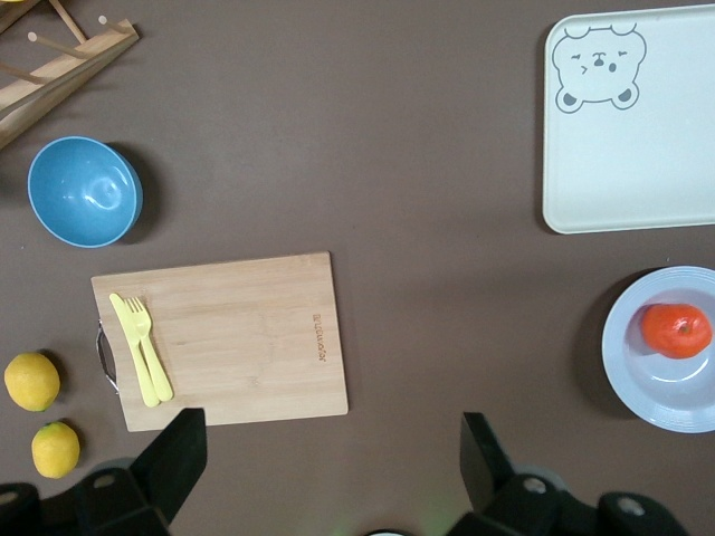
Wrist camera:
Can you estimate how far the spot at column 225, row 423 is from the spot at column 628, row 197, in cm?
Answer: approx. 64.6 centimetres
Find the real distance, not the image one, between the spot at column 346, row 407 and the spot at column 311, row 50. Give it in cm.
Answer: approx. 48.3 centimetres
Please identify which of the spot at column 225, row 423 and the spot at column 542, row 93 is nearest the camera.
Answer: the spot at column 542, row 93
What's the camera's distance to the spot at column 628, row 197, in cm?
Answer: approx. 56.9 centimetres
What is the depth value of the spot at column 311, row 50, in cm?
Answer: approx. 53.9 centimetres
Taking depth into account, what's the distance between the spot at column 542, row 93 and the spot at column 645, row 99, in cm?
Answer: approx. 13.0 centimetres
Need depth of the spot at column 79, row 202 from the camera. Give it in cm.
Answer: approx. 56.4 centimetres
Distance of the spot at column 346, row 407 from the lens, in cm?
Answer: approx. 62.8 centimetres
